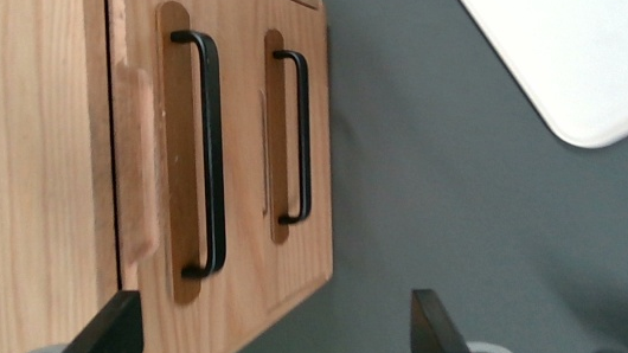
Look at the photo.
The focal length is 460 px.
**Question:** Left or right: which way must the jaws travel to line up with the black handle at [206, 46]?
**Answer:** left

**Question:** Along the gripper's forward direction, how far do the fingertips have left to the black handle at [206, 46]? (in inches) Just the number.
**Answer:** 6.3

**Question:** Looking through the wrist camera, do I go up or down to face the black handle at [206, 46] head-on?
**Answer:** up

